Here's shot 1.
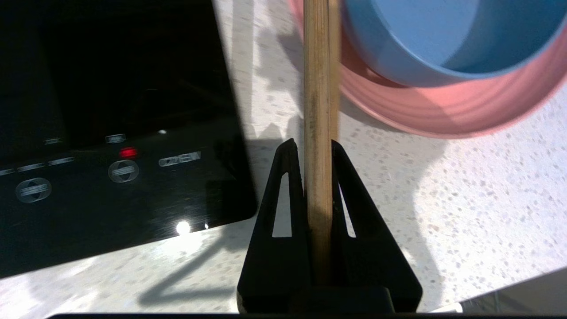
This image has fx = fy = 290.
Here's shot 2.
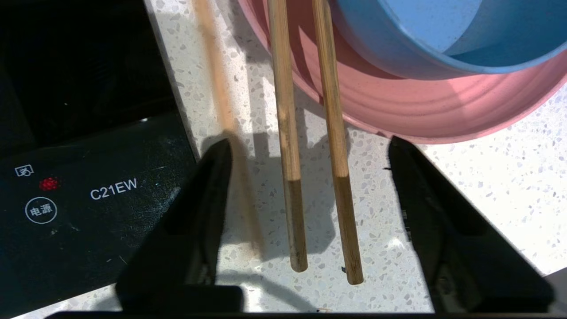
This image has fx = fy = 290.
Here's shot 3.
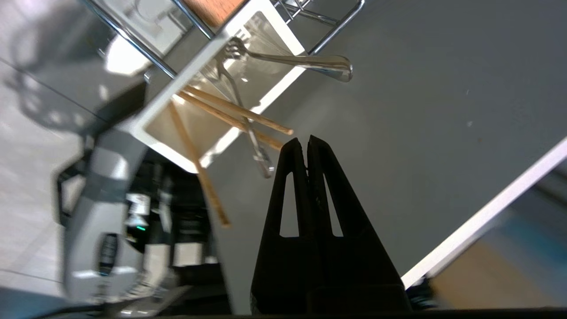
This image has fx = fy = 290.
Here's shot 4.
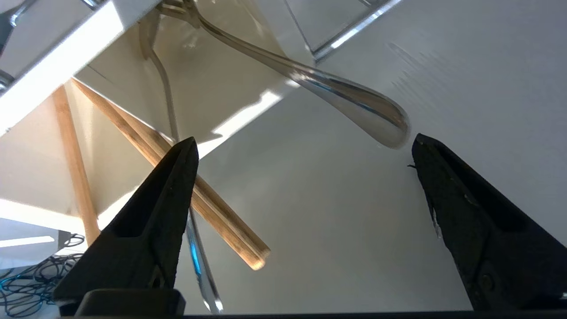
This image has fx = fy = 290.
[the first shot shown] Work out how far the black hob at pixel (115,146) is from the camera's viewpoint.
16.3 cm
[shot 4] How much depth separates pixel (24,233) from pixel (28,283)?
30.6 cm
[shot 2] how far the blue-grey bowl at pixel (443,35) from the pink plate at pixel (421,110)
3.9 cm
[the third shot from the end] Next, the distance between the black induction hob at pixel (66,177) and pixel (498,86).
21.7 cm
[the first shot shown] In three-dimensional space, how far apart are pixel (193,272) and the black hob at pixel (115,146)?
8.7 cm
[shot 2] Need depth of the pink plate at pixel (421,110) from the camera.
14.7 cm
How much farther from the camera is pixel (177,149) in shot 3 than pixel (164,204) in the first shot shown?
10.0 cm
